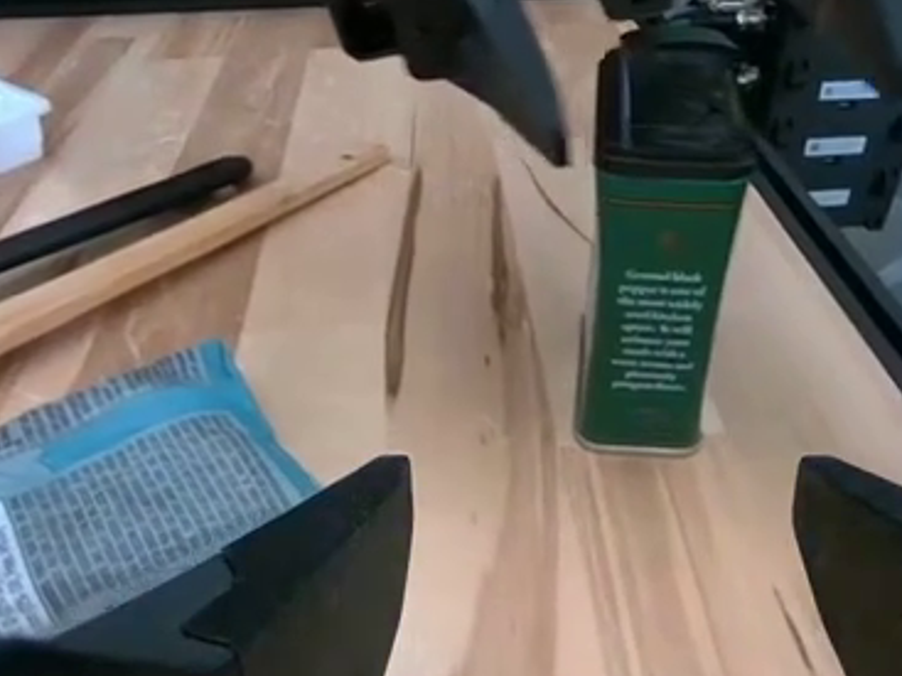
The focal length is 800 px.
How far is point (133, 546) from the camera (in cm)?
15.9
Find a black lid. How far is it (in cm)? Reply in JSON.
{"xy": [672, 121], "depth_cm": 16.8}
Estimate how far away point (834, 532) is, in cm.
9.1
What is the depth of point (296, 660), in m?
0.067
